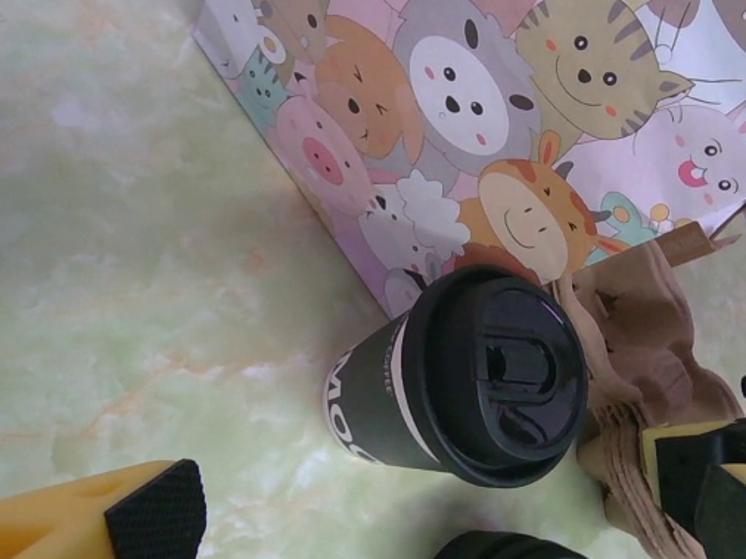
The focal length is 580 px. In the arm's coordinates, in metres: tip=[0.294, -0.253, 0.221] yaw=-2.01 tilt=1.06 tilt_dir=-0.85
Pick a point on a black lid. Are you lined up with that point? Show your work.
Black lid: pixel (509, 375)
Where the gripper would land, going straight down: (178, 497)
Offset right in the picture ~ 0.081 m
Offset up in the picture ~ 0.041 m
Picture right, in the arm's axes = (cos(yaw), sin(yaw)) = (cos(-2.01), sin(-2.01)) = (-0.425, -0.905)
Picture up, in the arm's axes = (-sin(yaw), cos(yaw)) = (0.905, -0.425)
Move = offset right * picture right + offset up * picture up = 0.081 * (-0.425, -0.905) + 0.041 * (0.905, -0.425) = (0.003, -0.091) m
Goal = tip + move = (0.294, -0.253) + (0.003, -0.091) = (0.297, -0.344) m
Length of the move = sqrt(0.003**2 + (-0.091)**2) = 0.091 m
Lined up (within 0.02 m)? 0.091 >= 0.02, so no
